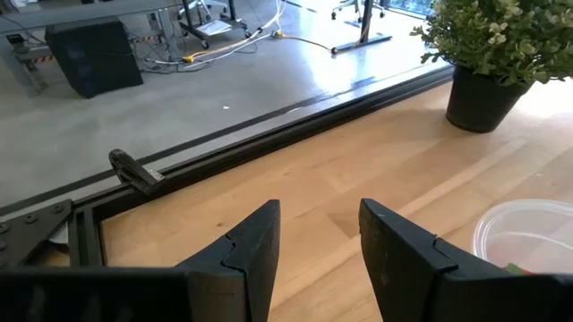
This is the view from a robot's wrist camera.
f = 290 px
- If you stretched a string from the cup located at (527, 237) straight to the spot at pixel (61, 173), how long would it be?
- 198.6 cm
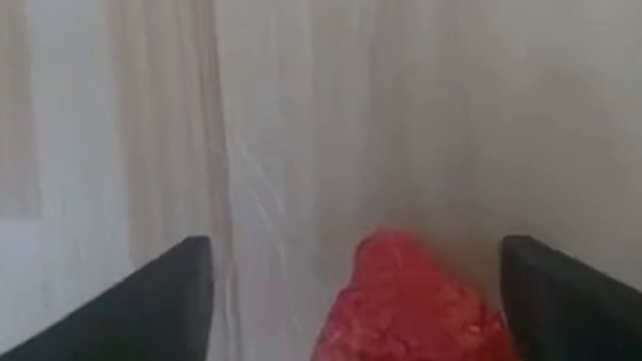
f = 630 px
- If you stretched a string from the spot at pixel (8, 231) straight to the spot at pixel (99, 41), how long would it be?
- 4.8 cm
